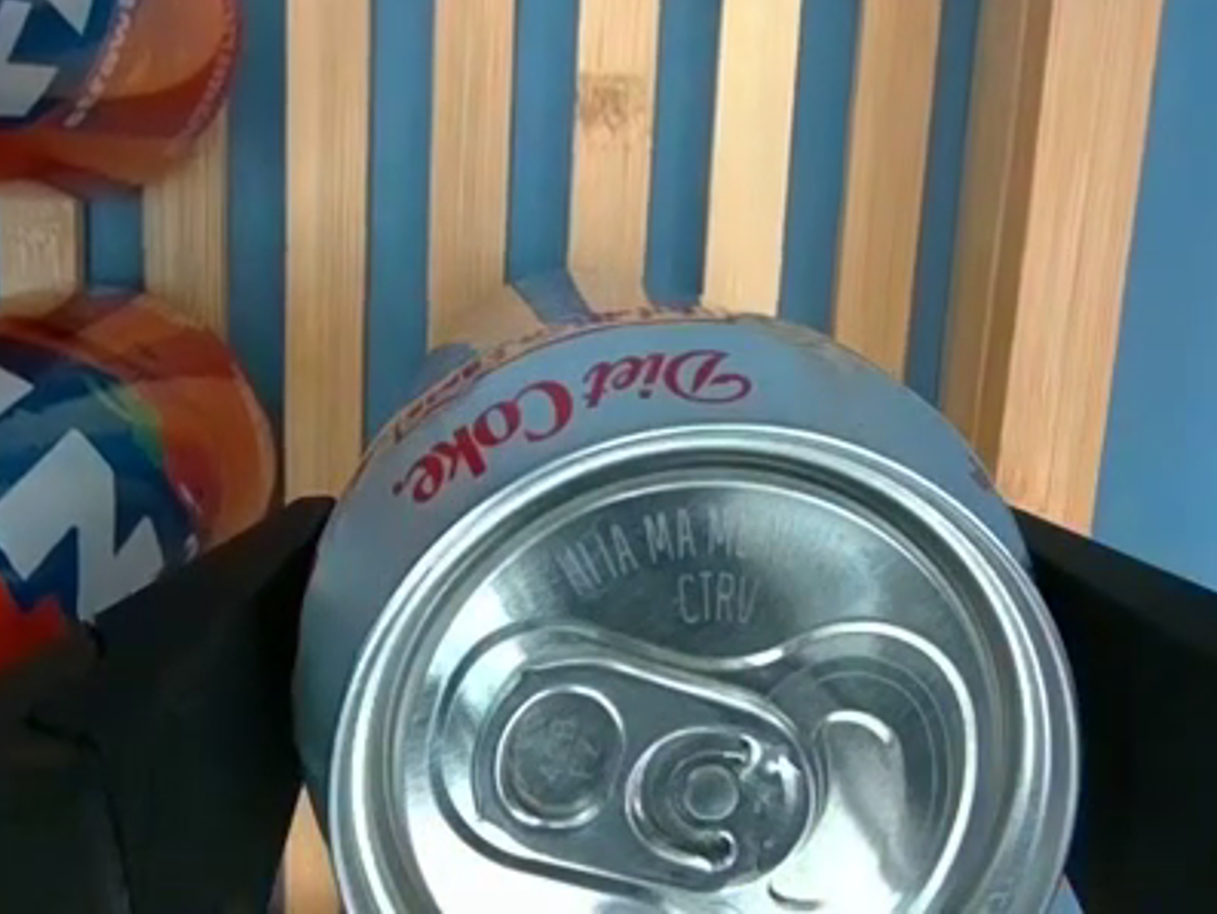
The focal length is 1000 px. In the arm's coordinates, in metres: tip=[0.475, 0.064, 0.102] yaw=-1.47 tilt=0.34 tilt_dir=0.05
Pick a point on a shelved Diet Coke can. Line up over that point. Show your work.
Shelved Diet Coke can: pixel (688, 688)
Where the gripper would land: (649, 543)
Offset right in the image ~ -0.001 m
Offset up in the image ~ -0.006 m
Image right, in the arm's axes = (cos(yaw), sin(yaw)) = (cos(-1.47), sin(-1.47)) = (0.101, -0.995)
Image up, in the arm's axes = (-sin(yaw), cos(yaw)) = (0.995, 0.101)
Move = offset right * image right + offset up * image up = -0.001 * (0.101, -0.995) + (-0.006) * (0.995, 0.101) = (-0.006, 0.000) m
Goal = tip + move = (0.475, 0.064) + (-0.006, 0.000) = (0.469, 0.064) m
Distance to move = sqrt((-0.006)**2 + 0.000**2) = 0.006 m
Already lined up (within 0.02 m)? 0.006 < 0.02, so yes
